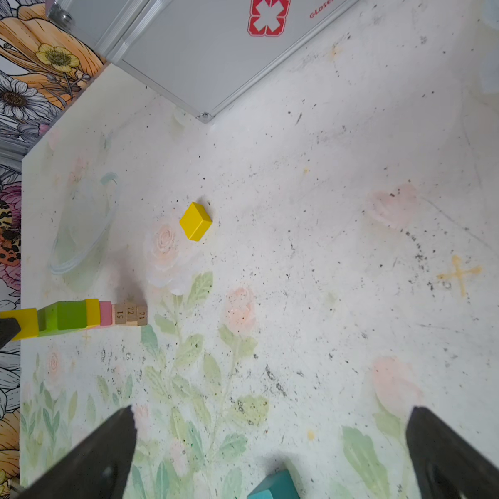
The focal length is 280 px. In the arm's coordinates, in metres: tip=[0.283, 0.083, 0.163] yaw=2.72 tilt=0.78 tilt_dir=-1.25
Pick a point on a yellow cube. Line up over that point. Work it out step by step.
Yellow cube: at (194, 222)
Where the gripper would land: (377, 345)
Error right in the image ≈ -0.194 m
Error up in the image ≈ 0.112 m
Image right, in the arm's axes = (cos(yaw), sin(yaw)) = (cos(2.72), sin(2.72)) = (-0.912, 0.409)
Image up, in the arm's axes = (-sin(yaw), cos(yaw)) = (-0.409, -0.912)
Move = error right × image right + error up × image up = -0.194 × (-0.912, 0.409) + 0.112 × (-0.409, -0.912) = (0.131, -0.181) m
New position = tip + move = (0.283, 0.083) + (0.131, -0.181) = (0.414, -0.098) m
Distance to move = √(0.131² + (-0.181)²) = 0.223 m
Lined up already (within 0.02 m)? 0.223 ≥ 0.02, so no
